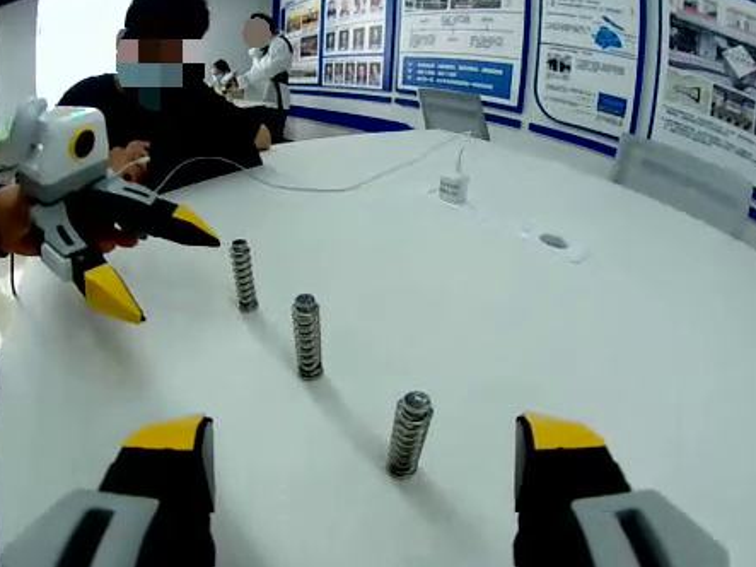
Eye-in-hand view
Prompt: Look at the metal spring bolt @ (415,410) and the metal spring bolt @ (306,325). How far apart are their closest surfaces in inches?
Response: roughly 3.0 inches

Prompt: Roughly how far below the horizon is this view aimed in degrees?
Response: roughly 32 deg

